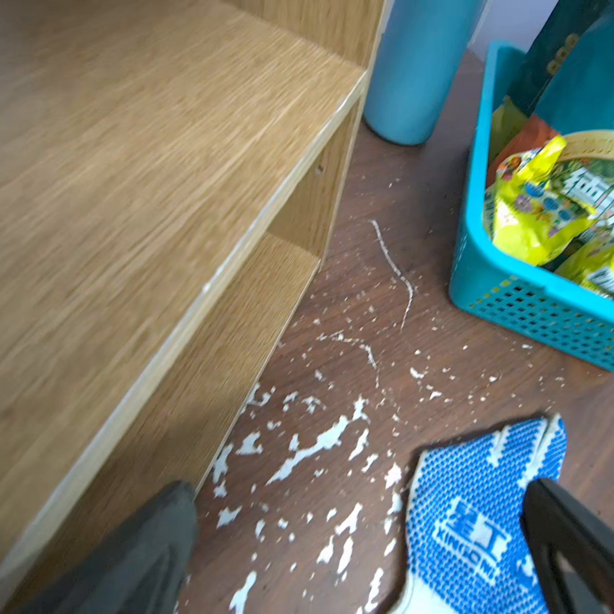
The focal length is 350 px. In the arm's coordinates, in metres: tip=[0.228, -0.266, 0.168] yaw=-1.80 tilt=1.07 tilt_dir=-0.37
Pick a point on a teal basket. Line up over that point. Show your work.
Teal basket: pixel (504, 290)
Spot straight below the gripper: (292, 524)
Gap right in the picture ≈ 0.151 m
Gap up in the picture ≈ 0.152 m
Picture right, in the arm's axes = (cos(yaw), sin(yaw)) = (cos(-1.80), sin(-1.80)) = (-0.227, -0.974)
Picture up, in the arm's axes = (-sin(yaw), cos(yaw)) = (0.974, -0.227)
Move = gap right · picture right + gap up · picture up = 0.151 · (-0.227, -0.974) + 0.152 · (0.974, -0.227) = (0.114, -0.182) m
Target = tip + move = (0.228, -0.266) + (0.114, -0.182) = (0.342, -0.448) m
Distance to move = √(0.114² + (-0.182)²) = 0.215 m
Already lined up (within 0.02 m)? 0.215 ≥ 0.02, so no
